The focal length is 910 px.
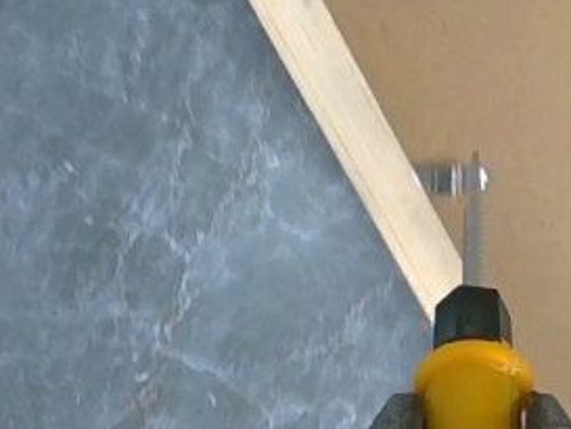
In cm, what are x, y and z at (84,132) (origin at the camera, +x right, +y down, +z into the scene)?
(-5.2, -2.1, 26.6)

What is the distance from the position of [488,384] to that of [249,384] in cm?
16.4

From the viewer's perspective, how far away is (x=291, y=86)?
0.255 meters

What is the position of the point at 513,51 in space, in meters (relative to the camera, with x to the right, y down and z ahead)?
(0.060, -0.043, 0.235)

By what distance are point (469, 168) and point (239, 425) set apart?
112mm

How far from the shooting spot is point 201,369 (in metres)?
0.286

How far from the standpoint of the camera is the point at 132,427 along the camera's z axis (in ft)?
0.969

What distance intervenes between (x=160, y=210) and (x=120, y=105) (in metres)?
0.030

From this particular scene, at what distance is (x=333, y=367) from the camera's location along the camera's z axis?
282 mm

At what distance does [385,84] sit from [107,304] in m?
0.106

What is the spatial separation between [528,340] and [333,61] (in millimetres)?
100

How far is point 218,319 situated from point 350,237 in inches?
1.87

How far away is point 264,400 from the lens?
288 mm

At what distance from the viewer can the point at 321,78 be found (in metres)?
0.233

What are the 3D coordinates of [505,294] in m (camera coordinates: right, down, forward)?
(0.064, 0.023, 0.257)

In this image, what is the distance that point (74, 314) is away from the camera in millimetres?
284

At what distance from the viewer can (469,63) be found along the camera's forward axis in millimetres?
238

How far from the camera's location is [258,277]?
0.274 metres
